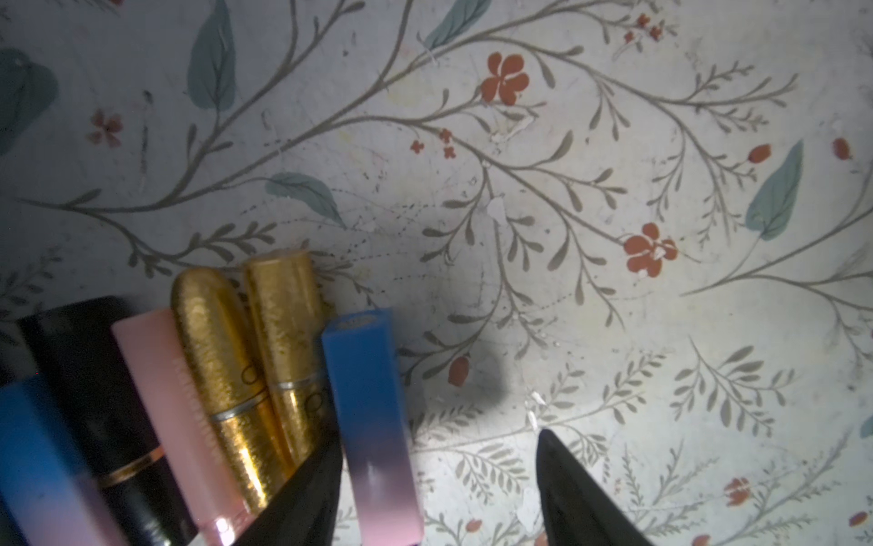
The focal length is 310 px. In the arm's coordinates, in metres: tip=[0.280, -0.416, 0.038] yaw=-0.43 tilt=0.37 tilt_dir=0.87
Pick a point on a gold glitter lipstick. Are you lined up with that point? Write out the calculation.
Gold glitter lipstick: at (207, 308)
Where the gripper would land: (431, 413)
Gap right in the image ~ -0.066 m
Gap up in the image ~ 0.042 m
Image right, in the arm's axes = (cos(yaw), sin(yaw)) = (cos(-0.43), sin(-0.43)) = (0.909, -0.417)
Image up, in the arm's axes = (-sin(yaw), cos(yaw)) = (0.417, 0.909)
Move = gap right * image right + gap up * image up = -0.066 * (0.909, -0.417) + 0.042 * (0.417, 0.909) = (-0.042, 0.066) m
Target = tip + move = (0.280, -0.416) + (-0.042, 0.066) = (0.238, -0.350) m
Distance to move = sqrt((-0.042)**2 + 0.066**2) = 0.078 m
Lined up (within 0.02 m)? 0.078 >= 0.02, so no
